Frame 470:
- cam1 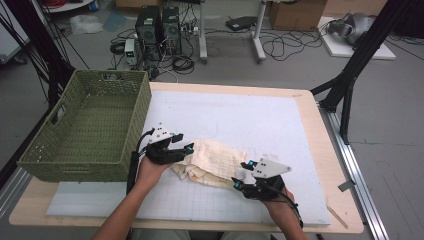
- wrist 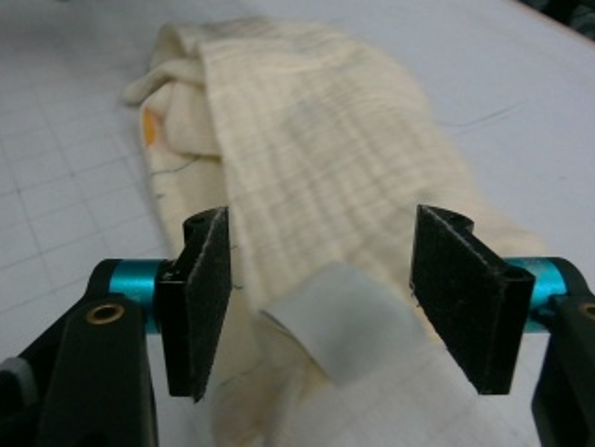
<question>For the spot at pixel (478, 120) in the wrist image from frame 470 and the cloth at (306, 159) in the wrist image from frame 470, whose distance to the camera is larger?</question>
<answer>spot at pixel (478, 120) in the wrist image from frame 470</answer>
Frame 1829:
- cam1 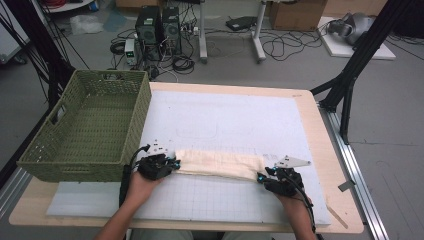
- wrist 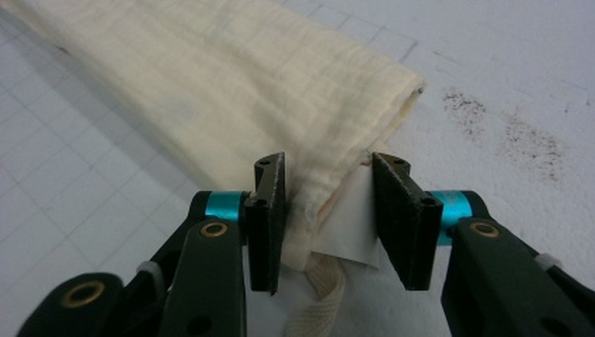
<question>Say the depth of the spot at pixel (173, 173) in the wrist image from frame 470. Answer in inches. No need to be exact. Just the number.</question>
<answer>8</answer>
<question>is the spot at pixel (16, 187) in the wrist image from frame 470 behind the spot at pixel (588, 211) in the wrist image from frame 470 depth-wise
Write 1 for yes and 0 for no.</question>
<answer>0</answer>
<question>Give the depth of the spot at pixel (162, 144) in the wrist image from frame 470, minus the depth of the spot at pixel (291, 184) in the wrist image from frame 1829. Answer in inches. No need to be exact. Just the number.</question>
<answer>4</answer>
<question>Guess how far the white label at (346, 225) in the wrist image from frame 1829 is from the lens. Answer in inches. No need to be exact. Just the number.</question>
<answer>4</answer>
